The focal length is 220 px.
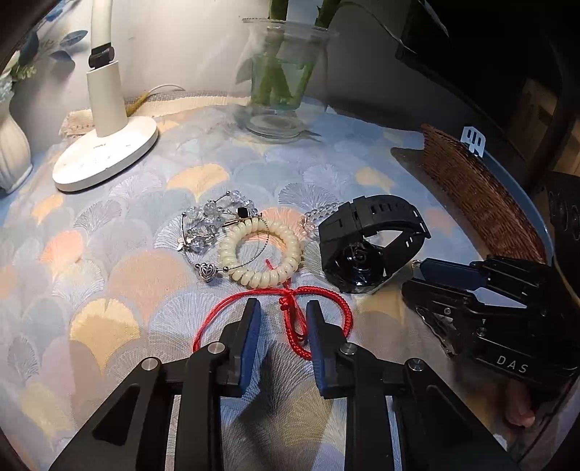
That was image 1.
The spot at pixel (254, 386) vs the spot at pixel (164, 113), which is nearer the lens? spot at pixel (254, 386)
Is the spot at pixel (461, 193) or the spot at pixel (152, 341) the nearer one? spot at pixel (152, 341)
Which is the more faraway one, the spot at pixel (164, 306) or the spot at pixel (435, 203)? spot at pixel (435, 203)
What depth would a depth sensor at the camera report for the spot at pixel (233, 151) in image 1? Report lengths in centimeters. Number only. 22.7
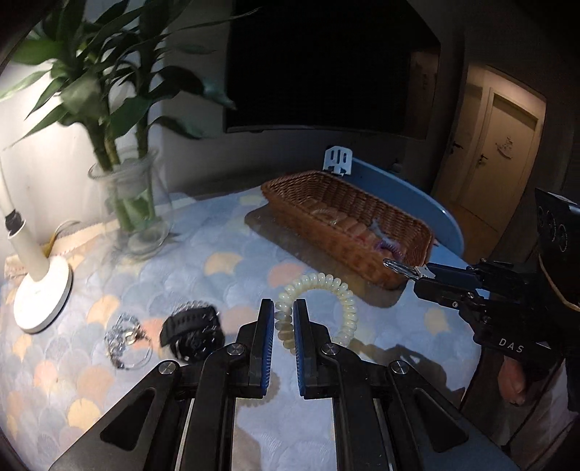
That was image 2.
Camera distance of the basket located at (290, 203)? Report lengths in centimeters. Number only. 33.4
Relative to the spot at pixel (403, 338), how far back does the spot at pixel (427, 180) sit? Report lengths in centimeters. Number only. 111.8
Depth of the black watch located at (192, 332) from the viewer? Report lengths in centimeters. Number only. 17.6
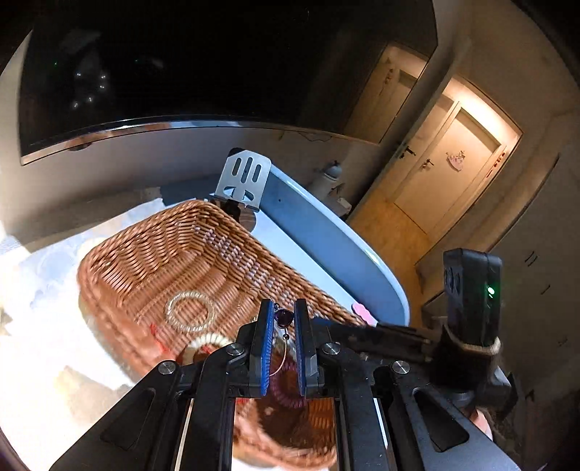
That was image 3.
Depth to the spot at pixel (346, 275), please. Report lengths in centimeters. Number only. 36.8
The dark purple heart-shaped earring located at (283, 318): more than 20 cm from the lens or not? nope
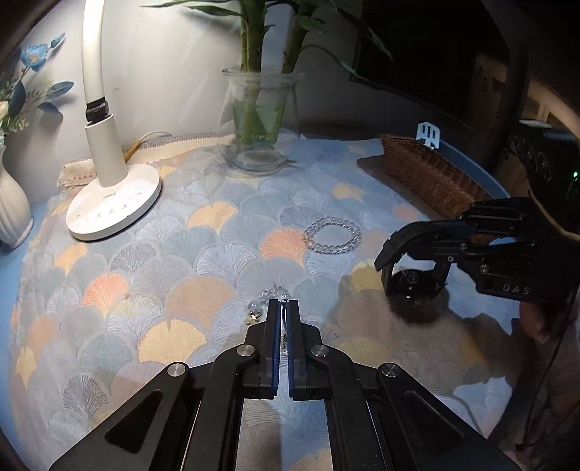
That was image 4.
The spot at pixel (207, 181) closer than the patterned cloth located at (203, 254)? nope
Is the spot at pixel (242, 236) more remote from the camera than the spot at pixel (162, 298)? yep
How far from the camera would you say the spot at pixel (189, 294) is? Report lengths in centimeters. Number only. 17.9
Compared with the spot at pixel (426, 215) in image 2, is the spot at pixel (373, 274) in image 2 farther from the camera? nope
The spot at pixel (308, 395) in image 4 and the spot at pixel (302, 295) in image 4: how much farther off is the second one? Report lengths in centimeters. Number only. 12.4
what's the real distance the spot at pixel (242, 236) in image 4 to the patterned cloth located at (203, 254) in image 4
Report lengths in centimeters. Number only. 4.5
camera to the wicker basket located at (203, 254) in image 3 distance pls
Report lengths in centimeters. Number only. 28.3
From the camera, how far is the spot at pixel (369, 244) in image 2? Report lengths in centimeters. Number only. 36.3
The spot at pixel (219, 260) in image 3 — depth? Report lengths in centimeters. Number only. 28.1
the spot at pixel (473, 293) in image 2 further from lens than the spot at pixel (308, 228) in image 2 nope
